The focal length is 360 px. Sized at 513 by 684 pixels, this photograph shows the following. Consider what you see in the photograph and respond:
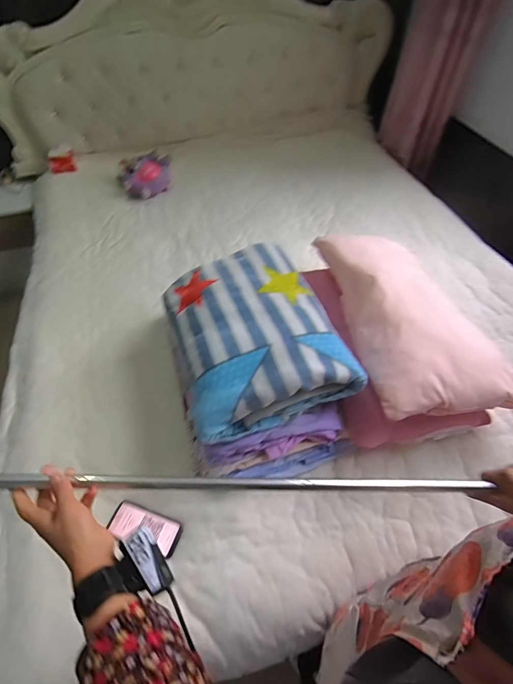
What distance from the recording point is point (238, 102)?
1505 millimetres

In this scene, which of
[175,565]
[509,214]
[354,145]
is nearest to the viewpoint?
[175,565]

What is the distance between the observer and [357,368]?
79.4 cm

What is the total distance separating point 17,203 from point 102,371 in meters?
1.125

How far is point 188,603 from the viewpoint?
726mm

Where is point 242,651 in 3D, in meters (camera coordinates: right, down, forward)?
(-0.027, 0.601, 0.706)

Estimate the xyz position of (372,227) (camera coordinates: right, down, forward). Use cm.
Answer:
(45.0, -44.4, 140.9)

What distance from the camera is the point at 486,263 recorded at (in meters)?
1.202

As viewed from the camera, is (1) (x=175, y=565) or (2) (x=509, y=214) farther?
(2) (x=509, y=214)

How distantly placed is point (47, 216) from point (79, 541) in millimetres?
1419

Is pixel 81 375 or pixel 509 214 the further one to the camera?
pixel 509 214

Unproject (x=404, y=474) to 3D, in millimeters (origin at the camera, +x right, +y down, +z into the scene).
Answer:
(347, 309, 852)

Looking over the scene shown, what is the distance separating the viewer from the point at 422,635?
24.1 cm

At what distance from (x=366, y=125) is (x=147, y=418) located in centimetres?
148.2

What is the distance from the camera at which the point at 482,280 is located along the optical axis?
1160mm

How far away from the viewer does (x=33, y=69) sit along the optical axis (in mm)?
1379

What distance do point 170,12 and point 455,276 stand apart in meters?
1.449

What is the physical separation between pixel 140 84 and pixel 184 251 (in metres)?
0.696

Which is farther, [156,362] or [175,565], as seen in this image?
[156,362]

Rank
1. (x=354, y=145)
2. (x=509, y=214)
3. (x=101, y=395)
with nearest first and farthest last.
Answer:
(x=101, y=395)
(x=509, y=214)
(x=354, y=145)

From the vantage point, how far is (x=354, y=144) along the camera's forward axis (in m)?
1.430

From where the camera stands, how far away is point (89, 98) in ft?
4.776

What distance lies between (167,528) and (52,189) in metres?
1.432
